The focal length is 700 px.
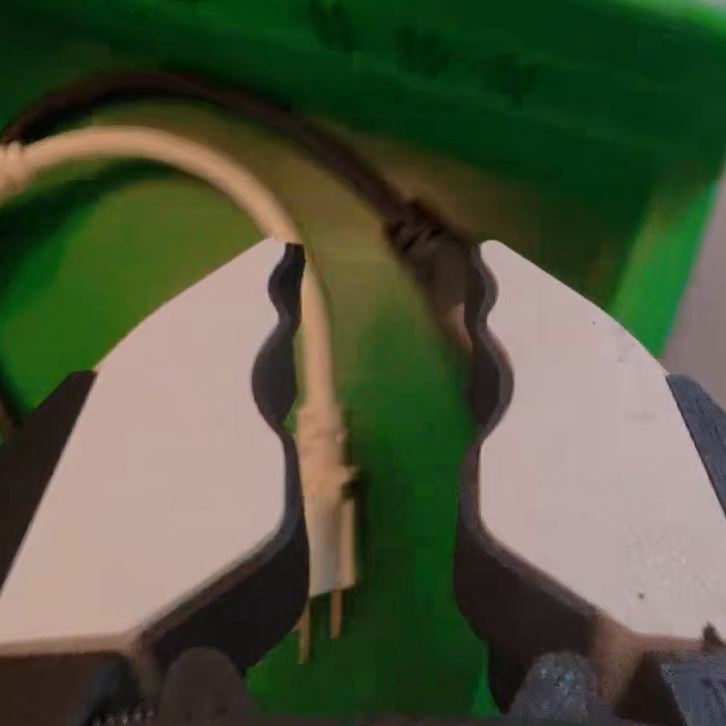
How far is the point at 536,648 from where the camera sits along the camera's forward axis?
0.240 ft

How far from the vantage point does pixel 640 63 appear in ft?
0.445

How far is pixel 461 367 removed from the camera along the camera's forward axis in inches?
8.75

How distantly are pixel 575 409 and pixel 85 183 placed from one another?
8.25 inches

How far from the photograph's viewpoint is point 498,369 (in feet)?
0.314

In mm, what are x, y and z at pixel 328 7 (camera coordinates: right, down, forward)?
(-8, -86, 160)

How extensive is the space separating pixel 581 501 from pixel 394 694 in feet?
0.567

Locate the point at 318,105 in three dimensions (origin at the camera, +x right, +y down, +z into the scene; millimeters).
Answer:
(-14, -85, 221)

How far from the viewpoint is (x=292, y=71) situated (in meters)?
0.205

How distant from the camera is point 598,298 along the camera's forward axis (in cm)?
21.4

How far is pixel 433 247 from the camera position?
208 millimetres

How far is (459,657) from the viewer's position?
0.730 ft

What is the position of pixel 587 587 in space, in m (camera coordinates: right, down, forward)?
(0.022, 0.021, 0.069)

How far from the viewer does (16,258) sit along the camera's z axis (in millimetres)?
246
